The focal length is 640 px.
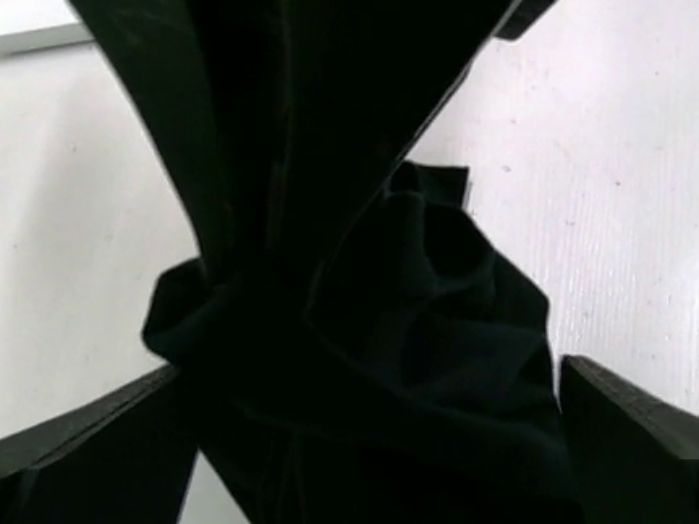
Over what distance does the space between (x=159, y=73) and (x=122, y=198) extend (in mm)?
376

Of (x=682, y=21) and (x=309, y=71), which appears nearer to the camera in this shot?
(x=309, y=71)

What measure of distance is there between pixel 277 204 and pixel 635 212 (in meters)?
0.305

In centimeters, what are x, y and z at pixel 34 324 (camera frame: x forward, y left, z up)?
(40.9, 19.5, -3.9)

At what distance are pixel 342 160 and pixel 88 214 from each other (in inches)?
15.34

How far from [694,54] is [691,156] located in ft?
0.235

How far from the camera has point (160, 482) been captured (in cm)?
12.2

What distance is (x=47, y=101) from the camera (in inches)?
18.75

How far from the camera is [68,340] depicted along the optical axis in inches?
15.73

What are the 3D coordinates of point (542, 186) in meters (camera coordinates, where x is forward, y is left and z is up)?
(0.365, -0.113, 0.044)

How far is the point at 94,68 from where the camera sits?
47.7 cm

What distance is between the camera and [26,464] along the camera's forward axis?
0.085 m

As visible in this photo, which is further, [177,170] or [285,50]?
[177,170]

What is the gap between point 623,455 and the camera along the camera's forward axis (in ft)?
0.317

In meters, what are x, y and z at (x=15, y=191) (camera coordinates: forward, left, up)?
(0.452, 0.227, 0.047)

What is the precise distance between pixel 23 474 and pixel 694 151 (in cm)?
37.3

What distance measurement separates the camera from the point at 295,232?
0.099m

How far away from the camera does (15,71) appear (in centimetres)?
49.5

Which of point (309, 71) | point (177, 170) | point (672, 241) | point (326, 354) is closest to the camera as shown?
point (309, 71)

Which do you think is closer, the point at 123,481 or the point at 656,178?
the point at 123,481

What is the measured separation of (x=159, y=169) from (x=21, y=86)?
14.4 cm

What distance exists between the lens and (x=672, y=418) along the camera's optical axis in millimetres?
94

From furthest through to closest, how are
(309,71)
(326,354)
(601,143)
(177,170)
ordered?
(601,143) > (326,354) > (177,170) > (309,71)
